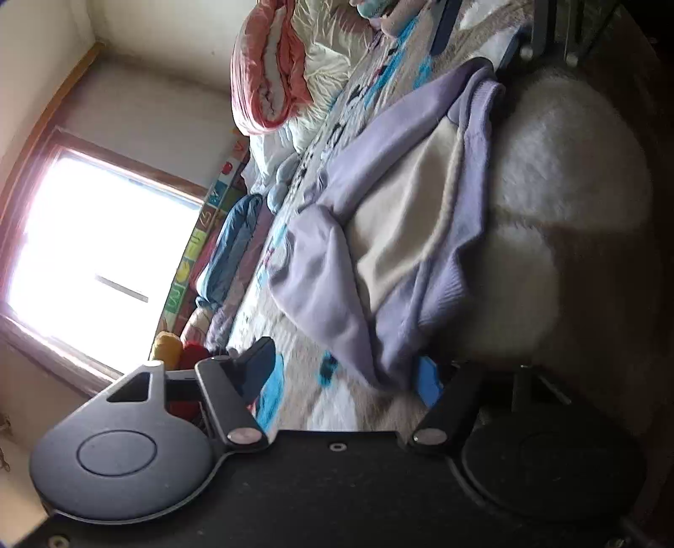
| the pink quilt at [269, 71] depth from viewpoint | 36.7 in |
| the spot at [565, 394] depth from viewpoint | 2.6 in |
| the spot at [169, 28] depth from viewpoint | 50.1 in |
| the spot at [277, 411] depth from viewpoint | 9.8 in |
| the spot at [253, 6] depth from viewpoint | 43.4 in |
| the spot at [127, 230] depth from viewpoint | 66.7 in |
